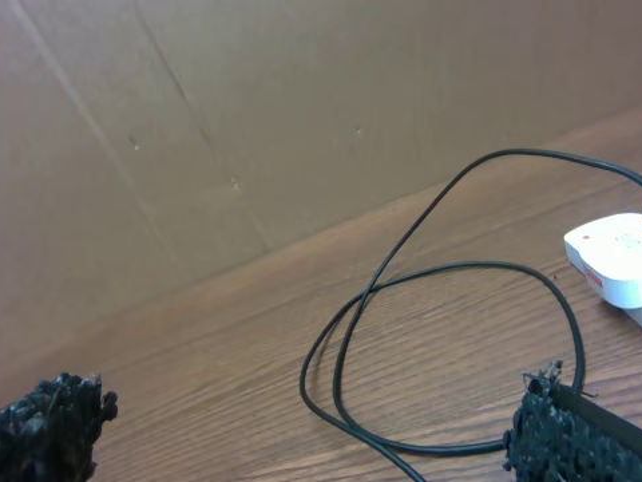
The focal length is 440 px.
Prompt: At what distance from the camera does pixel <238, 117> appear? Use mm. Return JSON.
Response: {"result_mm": 585}

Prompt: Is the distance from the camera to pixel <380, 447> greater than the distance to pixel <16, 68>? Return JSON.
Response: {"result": false}

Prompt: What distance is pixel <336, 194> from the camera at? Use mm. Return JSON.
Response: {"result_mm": 630}

